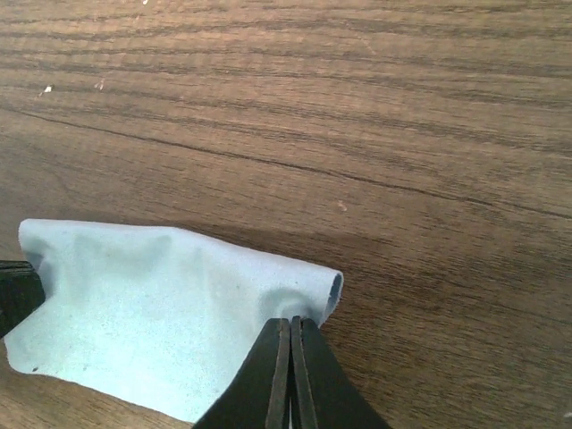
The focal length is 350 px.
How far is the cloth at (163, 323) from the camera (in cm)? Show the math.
True size ≈ 6.8 cm
Edges: (142, 404), (188, 231)
Size in pixels = √((188 - 142)² + (404 - 231)²) = 179 px
Distance from the camera = focal length × true size / size in pixels = 350 × 6.8 / 179 = 13.3 cm
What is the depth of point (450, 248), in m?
0.111
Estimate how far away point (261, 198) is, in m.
0.133
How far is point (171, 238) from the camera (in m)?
0.127
